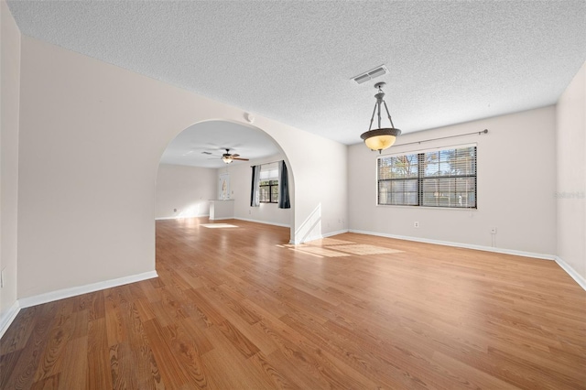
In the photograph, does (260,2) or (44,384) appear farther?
(260,2)

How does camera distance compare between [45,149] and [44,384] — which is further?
[45,149]

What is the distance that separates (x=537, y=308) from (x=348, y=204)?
4.14m

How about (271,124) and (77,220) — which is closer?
(77,220)

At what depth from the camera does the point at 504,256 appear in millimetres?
3477

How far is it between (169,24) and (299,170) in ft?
10.1

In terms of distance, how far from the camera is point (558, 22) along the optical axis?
1.72 meters

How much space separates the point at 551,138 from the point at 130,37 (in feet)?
19.1

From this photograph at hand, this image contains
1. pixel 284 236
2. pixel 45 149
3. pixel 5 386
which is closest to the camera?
pixel 5 386

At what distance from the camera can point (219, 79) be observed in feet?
8.47

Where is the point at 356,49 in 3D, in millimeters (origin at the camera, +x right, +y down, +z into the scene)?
(628, -1432, 2047)

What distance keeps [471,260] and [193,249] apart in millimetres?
4747

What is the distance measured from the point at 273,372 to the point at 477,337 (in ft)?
4.83

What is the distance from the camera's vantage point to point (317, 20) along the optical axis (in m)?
1.72

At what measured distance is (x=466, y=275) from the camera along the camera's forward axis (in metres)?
2.68

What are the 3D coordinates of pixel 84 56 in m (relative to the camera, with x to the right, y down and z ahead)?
(-2.17, -1.44, 2.16)

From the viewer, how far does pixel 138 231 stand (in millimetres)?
2445

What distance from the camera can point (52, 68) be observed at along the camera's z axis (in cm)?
201

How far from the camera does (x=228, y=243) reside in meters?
4.41

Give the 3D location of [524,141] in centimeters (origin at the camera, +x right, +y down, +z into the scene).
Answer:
(391, -91, 351)

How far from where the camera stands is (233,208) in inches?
367

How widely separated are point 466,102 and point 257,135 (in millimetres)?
4015

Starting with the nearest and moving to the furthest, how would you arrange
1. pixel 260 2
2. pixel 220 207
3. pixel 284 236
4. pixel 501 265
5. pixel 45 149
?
pixel 260 2
pixel 45 149
pixel 501 265
pixel 284 236
pixel 220 207
